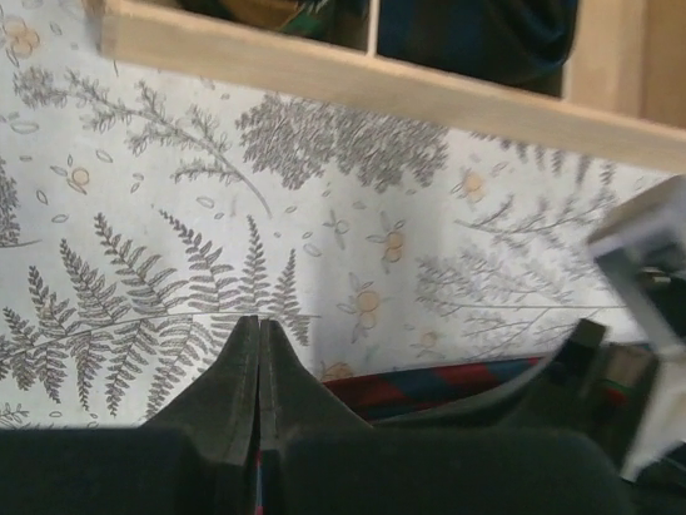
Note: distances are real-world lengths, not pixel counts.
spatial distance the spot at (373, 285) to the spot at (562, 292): 13 cm.
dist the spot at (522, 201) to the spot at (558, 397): 18 cm.
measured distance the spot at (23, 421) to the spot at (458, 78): 25 cm.
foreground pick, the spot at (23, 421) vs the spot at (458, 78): The spot at (23, 421).
